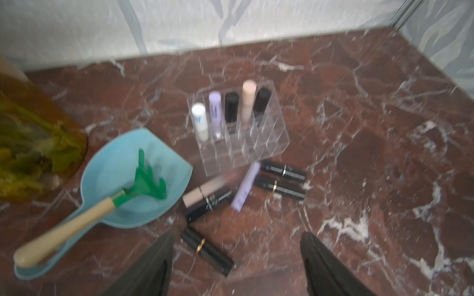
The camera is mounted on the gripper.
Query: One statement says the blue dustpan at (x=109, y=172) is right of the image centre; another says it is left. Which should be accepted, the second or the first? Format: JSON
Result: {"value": "the second"}
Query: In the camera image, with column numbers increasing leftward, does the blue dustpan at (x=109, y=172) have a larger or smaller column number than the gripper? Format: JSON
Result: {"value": "larger"}
